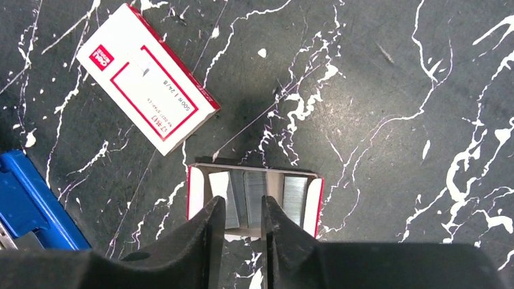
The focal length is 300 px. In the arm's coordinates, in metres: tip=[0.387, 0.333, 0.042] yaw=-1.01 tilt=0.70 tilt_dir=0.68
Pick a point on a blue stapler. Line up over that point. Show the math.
Blue stapler: pixel (14, 206)
Spot straight below the gripper: (245, 192)
Error right in the picture ≈ -0.128 m
Error up in the picture ≈ -0.006 m
Picture right, in the arm's axes = (cos(yaw), sin(yaw)) = (cos(-1.01), sin(-1.01)) = (0.532, -0.847)
Picture up, in the arm's axes = (-sin(yaw), cos(yaw)) = (0.847, 0.532)
Move = error right * picture right + error up * picture up = -0.128 * (0.532, -0.847) + (-0.006) * (0.847, 0.532) = (-0.073, 0.105) m
New position = tip + move = (0.387, 0.333) + (-0.073, 0.105) = (0.314, 0.438) m
Length of the move = sqrt((-0.073)^2 + 0.105^2) = 0.128 m
Lined up already (within 0.02 m)? 0.128 >= 0.02, so no
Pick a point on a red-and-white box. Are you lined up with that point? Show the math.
Red-and-white box: pixel (126, 56)
Spot straight below the gripper: (245, 192)
Error right in the picture ≈ -0.059 m
Error up in the picture ≈ 0.074 m
Picture right, in the arm's axes = (cos(yaw), sin(yaw)) = (cos(-1.01), sin(-1.01)) = (0.532, -0.847)
Picture up, in the arm's axes = (-sin(yaw), cos(yaw)) = (0.847, 0.532)
Move = error right * picture right + error up * picture up = -0.059 * (0.532, -0.847) + 0.074 * (0.847, 0.532) = (0.031, 0.089) m
New position = tip + move = (0.387, 0.333) + (0.031, 0.089) = (0.418, 0.422) m
Length of the move = sqrt(0.031^2 + 0.089^2) = 0.094 m
Lined up (within 0.02 m)? 0.094 >= 0.02, so no
